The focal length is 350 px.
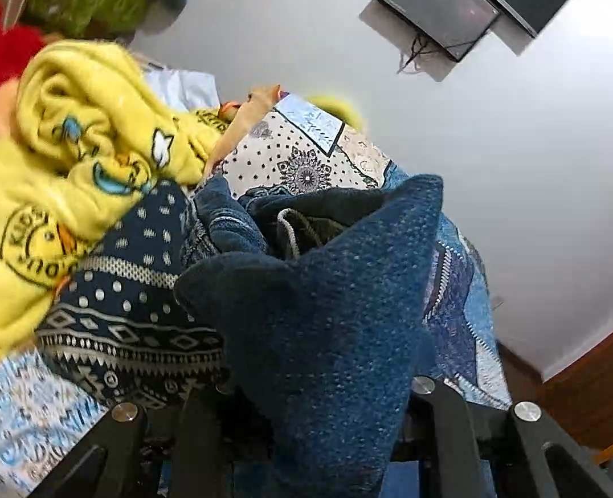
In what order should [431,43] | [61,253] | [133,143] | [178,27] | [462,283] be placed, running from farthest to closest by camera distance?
[178,27]
[431,43]
[462,283]
[133,143]
[61,253]

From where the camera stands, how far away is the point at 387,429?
0.07m

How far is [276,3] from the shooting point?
1.14 m

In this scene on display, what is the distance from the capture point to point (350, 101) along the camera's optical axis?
1.32 meters

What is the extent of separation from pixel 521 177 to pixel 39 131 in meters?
1.63

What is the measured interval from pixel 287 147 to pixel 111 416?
49.8 cm

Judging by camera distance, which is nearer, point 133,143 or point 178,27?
point 133,143

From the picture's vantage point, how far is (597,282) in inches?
59.16

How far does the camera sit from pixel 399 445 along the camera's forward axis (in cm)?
6.8

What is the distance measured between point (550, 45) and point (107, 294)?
1602 mm

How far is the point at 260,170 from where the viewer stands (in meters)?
0.50

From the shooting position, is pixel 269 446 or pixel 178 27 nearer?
pixel 269 446

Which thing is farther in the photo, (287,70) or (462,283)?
(287,70)

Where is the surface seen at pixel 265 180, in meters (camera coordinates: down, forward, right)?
(-0.100, 0.503, -0.061)

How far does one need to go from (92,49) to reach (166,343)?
331 millimetres

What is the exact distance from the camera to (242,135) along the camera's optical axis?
48.2cm

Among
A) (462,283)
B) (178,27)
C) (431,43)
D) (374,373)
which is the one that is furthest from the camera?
(178,27)

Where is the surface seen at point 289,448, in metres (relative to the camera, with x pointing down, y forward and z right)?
(0.041, 0.064, -0.004)

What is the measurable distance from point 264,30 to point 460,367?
134.8cm

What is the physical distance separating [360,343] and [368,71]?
1.39m

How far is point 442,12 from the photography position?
3.226 feet

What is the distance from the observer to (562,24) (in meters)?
0.91

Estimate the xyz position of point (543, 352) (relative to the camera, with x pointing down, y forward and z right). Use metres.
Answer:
(0.710, 1.858, 1.549)
